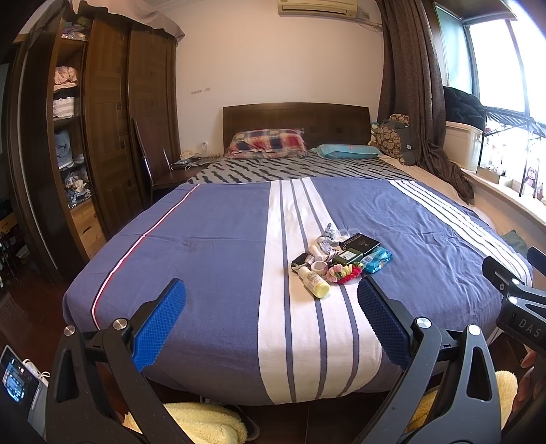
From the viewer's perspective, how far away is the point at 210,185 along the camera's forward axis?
1036 millimetres

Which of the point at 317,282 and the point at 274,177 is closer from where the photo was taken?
the point at 317,282

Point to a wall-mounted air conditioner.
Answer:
(317,8)

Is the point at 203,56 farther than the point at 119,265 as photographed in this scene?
Yes

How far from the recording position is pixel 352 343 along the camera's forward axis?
10.70 inches

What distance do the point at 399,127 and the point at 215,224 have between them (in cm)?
171.3

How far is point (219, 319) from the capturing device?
0.322 metres

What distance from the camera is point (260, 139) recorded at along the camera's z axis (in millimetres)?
1638

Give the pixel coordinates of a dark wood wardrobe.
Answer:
(102, 113)

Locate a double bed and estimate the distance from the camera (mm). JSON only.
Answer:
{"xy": [238, 259], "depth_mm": 474}

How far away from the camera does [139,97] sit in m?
1.270

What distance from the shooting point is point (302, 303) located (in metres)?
0.346

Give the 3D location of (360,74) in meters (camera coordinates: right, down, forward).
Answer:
(0.891, -1.493, 1.644)

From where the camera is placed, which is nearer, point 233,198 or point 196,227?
point 196,227

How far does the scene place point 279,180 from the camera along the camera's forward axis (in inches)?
41.70

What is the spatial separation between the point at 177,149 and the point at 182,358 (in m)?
2.238

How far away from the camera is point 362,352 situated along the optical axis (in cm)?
26.4

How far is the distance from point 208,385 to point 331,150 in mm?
1680

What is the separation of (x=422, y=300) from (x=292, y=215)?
18.28 inches

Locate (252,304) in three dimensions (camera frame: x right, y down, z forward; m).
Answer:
(-0.038, 0.148, 0.350)
